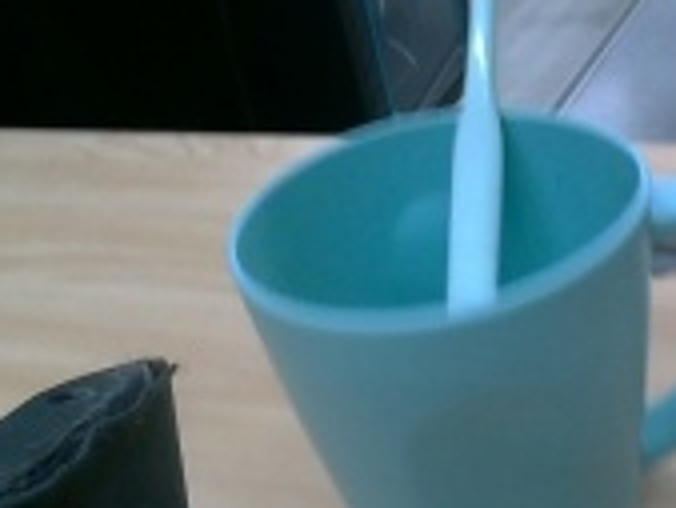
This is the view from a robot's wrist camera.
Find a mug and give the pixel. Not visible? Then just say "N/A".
[494, 382]

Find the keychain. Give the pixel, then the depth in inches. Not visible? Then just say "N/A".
N/A

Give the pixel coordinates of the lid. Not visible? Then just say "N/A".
N/A

